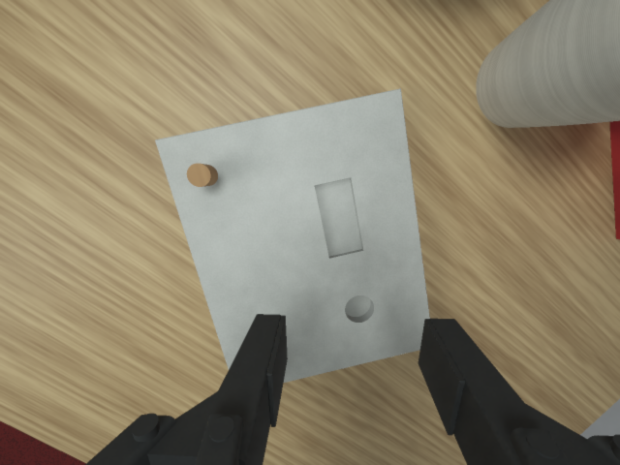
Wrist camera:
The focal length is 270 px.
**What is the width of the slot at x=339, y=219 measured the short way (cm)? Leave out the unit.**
2.1

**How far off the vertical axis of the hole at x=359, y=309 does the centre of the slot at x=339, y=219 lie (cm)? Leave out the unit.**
5.7

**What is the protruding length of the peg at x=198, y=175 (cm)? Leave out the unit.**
1.4

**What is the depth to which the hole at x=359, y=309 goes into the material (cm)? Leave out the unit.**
0.7

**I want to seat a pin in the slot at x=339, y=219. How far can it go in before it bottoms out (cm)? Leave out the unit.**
0.4

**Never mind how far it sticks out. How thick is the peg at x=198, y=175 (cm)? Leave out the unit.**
1.1

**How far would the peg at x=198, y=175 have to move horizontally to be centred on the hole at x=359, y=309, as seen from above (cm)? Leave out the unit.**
11.6

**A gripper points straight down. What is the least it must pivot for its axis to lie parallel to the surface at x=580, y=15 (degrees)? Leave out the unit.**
4

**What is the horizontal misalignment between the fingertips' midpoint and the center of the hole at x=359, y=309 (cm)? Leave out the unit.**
3.2

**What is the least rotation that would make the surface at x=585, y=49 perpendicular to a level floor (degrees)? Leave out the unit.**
3

